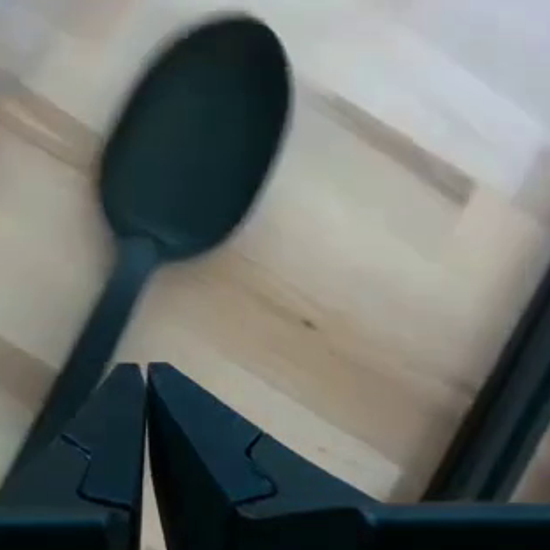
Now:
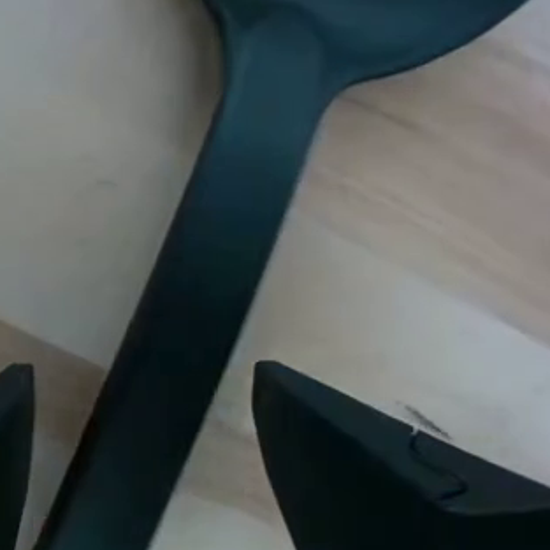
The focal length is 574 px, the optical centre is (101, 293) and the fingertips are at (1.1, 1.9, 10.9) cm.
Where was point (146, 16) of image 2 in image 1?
[92, 233]
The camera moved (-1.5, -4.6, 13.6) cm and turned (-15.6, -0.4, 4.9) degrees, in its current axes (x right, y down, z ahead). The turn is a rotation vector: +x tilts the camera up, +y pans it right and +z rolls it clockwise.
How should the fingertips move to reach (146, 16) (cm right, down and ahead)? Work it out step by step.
Match in image 1: (92, 233)
Lens distortion: small
With the camera's turn undone = (92, 233) rotated by (15.6, 0.4, -4.9) degrees = (83, 67)
Disparity in x = 83 - 146 = -63 px
Pixels from centre = 83 - 101 = -18 px
Depth = (focal length * move right - pixels from centre * move ahead) / disparity = (574 * (-1.5) - (-18) * 13.6) / (-63) = (-861 - (-244.8)) / (-63) = -616.2 / (-63) = 9.8 cm
Right of the camera = (x - centre x) * depth / focal length = (146 - 101) * 9.8 / 574 = 0.8 cm
Down from the camera = (y - centre y) * depth / focal length = (16 - 293) * 9.8 / 574 = -4.7 cm
From the fingertips = (right, down, depth) - fingertips = (0.8, -4.7, 9.8) - (1.1, 1.9, 10.9) = (-0.3, -6.6, -1.1) cm
Between the fingers? no
